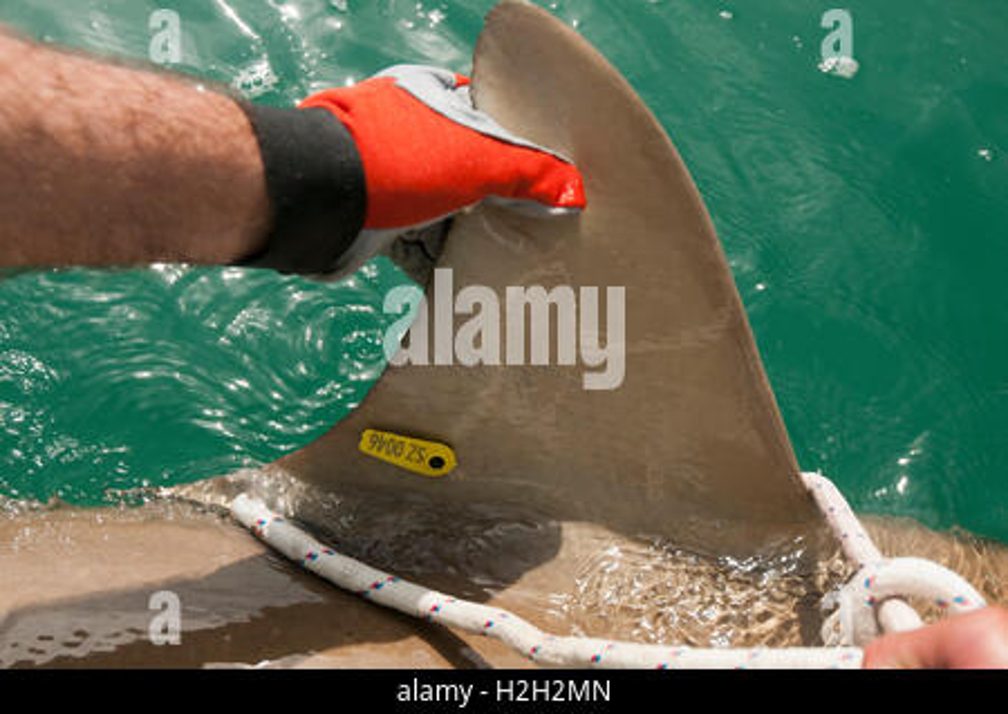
Depth of the rope loop at (888, 587) from the viewer? Answer in centimetres. 58.5
How far do you reckon the black wristband at (308, 189) is from the rope loop at (888, 587)? Answer in centimetres. 33.8
how far between the orange and white glove at (393, 168) and the white braided rope at (554, 650)
Answer in centimetres. 25.2
What is the length of the black wristband at (308, 189) at its widest or tallest, whichever is longer? Answer in centimetres. 7.8
